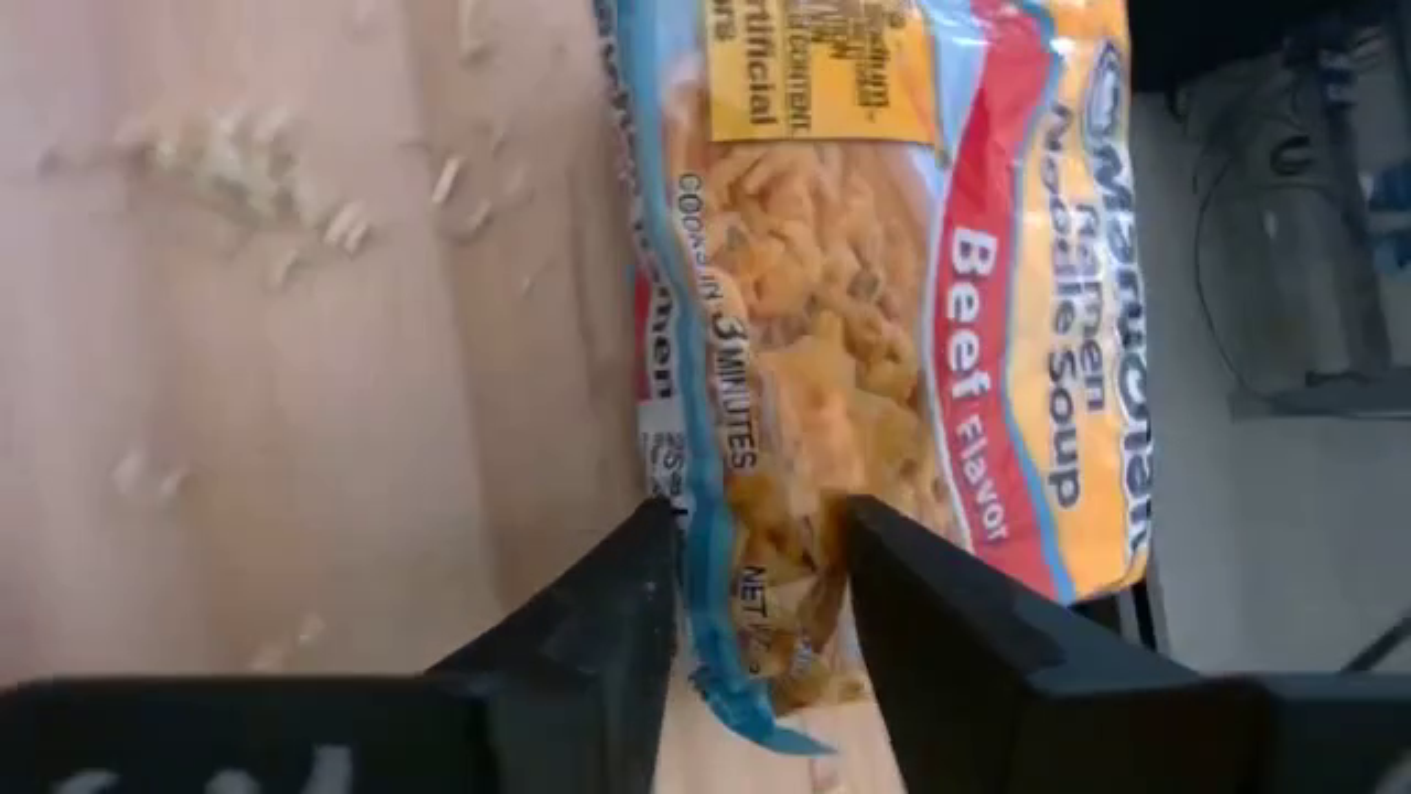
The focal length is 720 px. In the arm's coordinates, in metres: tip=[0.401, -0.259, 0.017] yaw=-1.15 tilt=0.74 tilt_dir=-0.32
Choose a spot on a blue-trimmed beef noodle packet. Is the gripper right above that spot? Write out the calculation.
Blue-trimmed beef noodle packet: pixel (885, 285)
Where the gripper would land: (768, 521)
Gap right in the picture ≈ 0.008 m
Gap up in the picture ≈ 0.033 m
Picture right, in the arm's axes = (cos(yaw), sin(yaw)) = (cos(-1.15), sin(-1.15)) = (0.408, -0.913)
Picture up, in the arm's axes = (-sin(yaw), cos(yaw)) = (0.913, 0.408)
Move = gap right × picture right + gap up × picture up = 0.008 × (0.408, -0.913) + 0.033 × (0.913, 0.408) = (0.033, 0.006) m
Goal = tip + move = (0.401, -0.259) + (0.033, 0.006) = (0.434, -0.253) m
Length of the move = √(0.033² + 0.006²) = 0.034 m
Lined up (within 0.02 m)? 0.034 ≥ 0.02, so no
